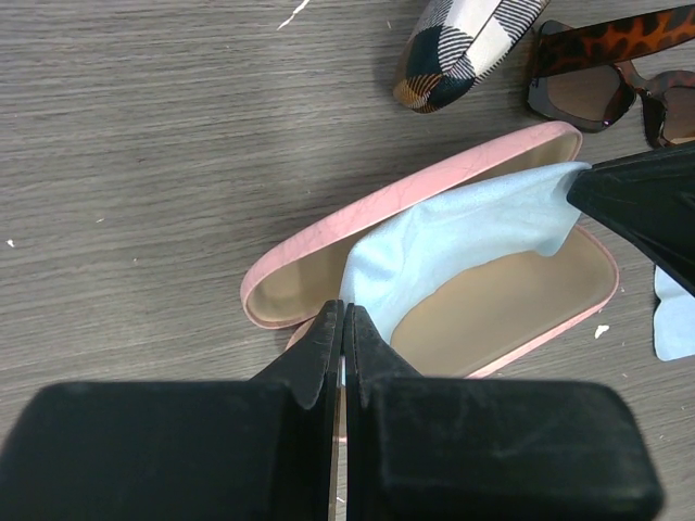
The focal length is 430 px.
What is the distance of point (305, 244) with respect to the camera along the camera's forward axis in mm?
154

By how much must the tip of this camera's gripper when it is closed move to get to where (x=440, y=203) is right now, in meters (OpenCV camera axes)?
(0.038, -0.039, 0.013)

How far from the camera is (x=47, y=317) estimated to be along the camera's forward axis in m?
0.19

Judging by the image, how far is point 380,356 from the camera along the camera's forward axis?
3.70 inches

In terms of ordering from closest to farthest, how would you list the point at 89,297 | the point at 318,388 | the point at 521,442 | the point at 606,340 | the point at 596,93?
1. the point at 521,442
2. the point at 318,388
3. the point at 89,297
4. the point at 596,93
5. the point at 606,340

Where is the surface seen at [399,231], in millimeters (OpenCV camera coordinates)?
(19, -11, 161)

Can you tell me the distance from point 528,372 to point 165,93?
0.24m

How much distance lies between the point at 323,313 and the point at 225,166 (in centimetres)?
9.7

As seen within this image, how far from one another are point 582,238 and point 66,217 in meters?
0.24

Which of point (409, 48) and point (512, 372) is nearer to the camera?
point (409, 48)

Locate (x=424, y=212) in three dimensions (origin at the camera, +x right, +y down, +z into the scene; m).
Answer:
(0.029, -0.019, 0.163)

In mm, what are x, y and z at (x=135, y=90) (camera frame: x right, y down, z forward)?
(-90, -73, 178)

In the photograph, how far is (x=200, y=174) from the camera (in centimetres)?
19.0

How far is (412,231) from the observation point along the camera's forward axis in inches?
6.57

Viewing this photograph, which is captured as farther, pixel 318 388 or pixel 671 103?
pixel 671 103

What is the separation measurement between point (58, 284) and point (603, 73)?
0.932 feet

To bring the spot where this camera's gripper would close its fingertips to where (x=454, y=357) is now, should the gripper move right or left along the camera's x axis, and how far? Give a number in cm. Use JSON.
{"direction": "right", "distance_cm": 4.8}

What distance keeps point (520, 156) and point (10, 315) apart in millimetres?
230

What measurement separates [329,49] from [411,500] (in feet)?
0.65

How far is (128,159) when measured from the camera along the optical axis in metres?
0.18

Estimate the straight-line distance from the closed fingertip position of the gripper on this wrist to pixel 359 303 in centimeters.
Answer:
1.0

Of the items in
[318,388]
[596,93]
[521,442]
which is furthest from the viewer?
[596,93]

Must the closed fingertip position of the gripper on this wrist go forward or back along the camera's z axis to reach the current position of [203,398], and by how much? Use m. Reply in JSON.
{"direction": "back", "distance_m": 0.116}

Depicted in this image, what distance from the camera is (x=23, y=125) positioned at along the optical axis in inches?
6.76

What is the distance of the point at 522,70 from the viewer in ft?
0.70

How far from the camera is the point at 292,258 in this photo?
6.01 inches

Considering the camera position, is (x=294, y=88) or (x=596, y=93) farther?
(x=596, y=93)
